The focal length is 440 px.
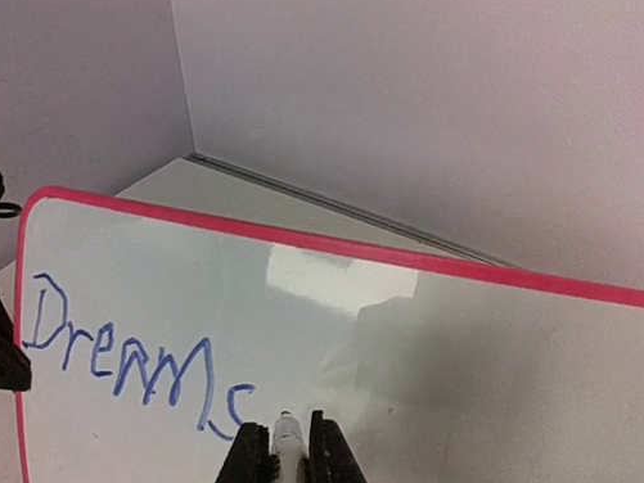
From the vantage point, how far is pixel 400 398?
0.158 m

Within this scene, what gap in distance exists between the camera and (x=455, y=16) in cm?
42.9

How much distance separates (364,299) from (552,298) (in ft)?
0.227

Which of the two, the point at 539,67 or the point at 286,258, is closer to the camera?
the point at 286,258

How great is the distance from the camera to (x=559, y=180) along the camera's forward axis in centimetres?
46.7

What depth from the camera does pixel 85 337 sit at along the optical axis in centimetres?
19.4

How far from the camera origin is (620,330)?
138 mm

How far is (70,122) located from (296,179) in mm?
375

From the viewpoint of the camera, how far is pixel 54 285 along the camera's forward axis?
199 mm

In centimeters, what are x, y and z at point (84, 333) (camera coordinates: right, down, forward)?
(-11.6, 4.7, 19.4)

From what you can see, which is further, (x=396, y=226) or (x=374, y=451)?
(x=396, y=226)

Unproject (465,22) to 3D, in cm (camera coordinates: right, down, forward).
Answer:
(16.2, -23.6, 42.7)

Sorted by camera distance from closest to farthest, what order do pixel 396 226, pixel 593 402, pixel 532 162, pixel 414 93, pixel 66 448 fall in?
pixel 593 402, pixel 66 448, pixel 532 162, pixel 414 93, pixel 396 226

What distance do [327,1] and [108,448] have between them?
0.528 m

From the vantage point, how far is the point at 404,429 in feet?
0.518

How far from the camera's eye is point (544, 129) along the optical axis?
1.461ft

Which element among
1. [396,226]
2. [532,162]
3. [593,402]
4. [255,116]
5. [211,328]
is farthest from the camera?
[255,116]

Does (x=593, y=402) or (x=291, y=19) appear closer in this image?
(x=593, y=402)

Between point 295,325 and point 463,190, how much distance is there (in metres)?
0.443

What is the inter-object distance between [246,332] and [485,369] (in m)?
0.093

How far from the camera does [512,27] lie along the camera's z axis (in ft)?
1.312

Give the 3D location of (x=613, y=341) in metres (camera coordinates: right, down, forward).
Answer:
(0.109, 0.038, 0.138)

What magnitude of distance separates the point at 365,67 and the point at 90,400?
0.485 meters
